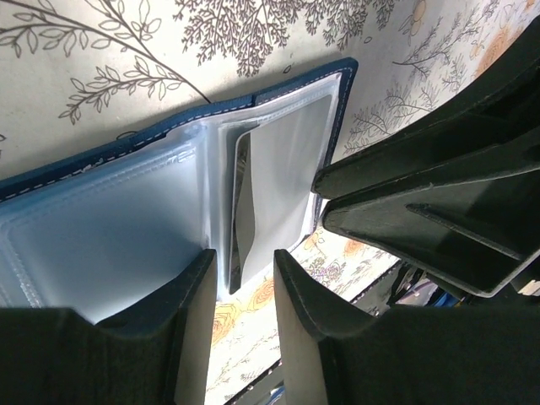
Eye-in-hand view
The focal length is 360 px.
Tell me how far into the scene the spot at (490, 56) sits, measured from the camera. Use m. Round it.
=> 0.29 metres.
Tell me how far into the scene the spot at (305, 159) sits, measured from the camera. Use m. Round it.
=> 0.17 metres.
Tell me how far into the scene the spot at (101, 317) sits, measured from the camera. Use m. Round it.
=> 0.12 metres.
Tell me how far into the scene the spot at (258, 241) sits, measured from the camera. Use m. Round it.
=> 0.17 metres.
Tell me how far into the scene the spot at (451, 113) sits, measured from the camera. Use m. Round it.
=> 0.16 metres.
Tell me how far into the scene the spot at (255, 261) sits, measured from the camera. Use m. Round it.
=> 0.17 metres.
